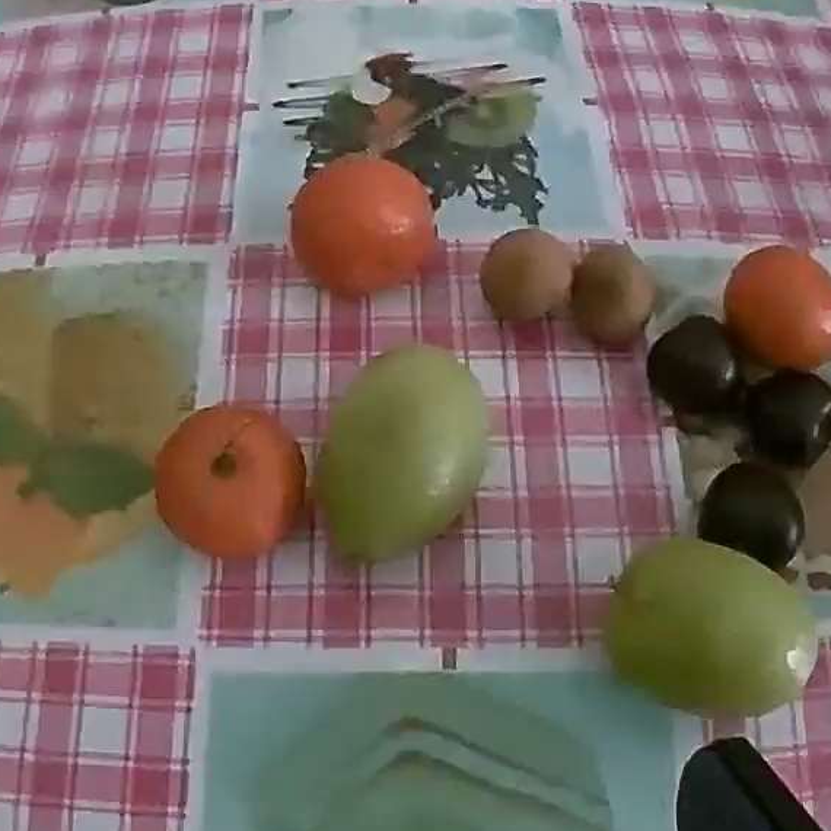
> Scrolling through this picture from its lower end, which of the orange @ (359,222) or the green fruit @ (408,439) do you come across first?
the green fruit
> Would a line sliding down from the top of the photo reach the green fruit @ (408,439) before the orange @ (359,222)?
no
